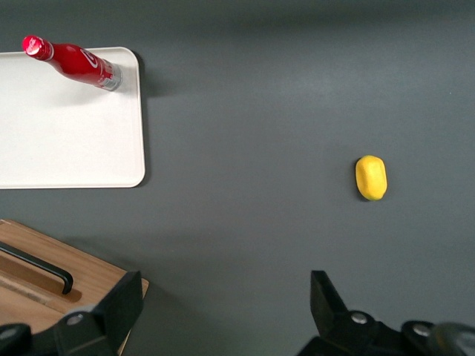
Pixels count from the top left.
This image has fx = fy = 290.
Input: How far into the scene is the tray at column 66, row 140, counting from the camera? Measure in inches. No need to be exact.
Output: approx. 22 inches
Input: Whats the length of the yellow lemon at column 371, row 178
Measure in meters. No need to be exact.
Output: approx. 0.08 meters
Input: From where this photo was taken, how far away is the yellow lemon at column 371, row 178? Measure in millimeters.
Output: approx. 491 millimeters
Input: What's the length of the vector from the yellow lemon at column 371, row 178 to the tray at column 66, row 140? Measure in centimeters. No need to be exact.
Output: approx. 58 centimeters
